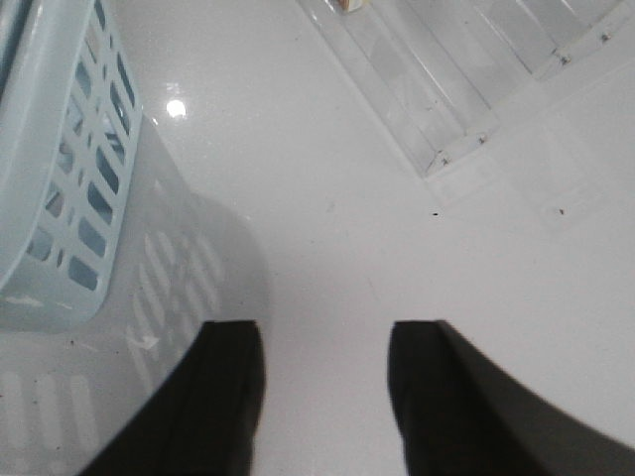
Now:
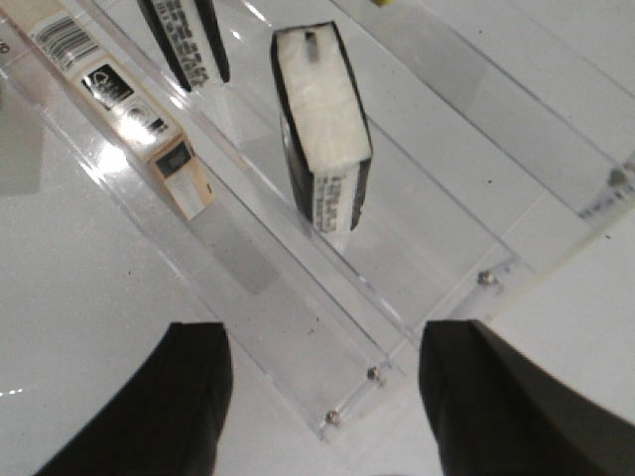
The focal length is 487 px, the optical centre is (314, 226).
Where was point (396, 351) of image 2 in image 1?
[492, 142]
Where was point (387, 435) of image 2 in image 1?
[475, 196]
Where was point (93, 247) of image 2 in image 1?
[270, 20]
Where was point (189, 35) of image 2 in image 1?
out of view
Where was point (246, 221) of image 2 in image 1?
[389, 28]
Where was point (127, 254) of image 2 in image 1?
[294, 31]
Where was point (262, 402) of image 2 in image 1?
[382, 152]
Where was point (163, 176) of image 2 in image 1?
out of view
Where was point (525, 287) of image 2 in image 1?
[604, 122]
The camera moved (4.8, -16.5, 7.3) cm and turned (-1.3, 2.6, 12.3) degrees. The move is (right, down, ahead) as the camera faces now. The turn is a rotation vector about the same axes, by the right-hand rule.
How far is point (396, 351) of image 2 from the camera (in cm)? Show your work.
Match in image 1: (492, 142)
Lens distortion: small
Corrected for the turn = (492, 142) rotated by (1.3, -2.6, -12.3) degrees = (446, 99)
Shift in y = 99 - 351 = -252 px
Pixels from centre = 99 - 226 = -127 px
Depth = (focal length * move down - pixels from centre * move ahead) / shift = (487 * (-16.5) - (-127) * 7.3) / (-252) = (-8035.5 - (-927.1)) / (-252) = -7108.4 / (-252) = 28.2 cm
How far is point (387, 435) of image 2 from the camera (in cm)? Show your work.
Match in image 1: (475, 196)
Lens distortion: small
Corrected for the turn = (475, 196) rotated by (1.3, -2.6, -12.3) degrees = (440, 155)
Shift in y = 155 - 435 = -280 px
Pixels from centre = 155 - 226 = -71 px
Depth = (focal length * move down - pixels from centre * move ahead) / shift = (487 * (-16.5) - (-71) * 7.3) / (-280) = (-8035.5 - (-518.3)) / (-280) = -7517.2 / (-280) = 26.8 cm
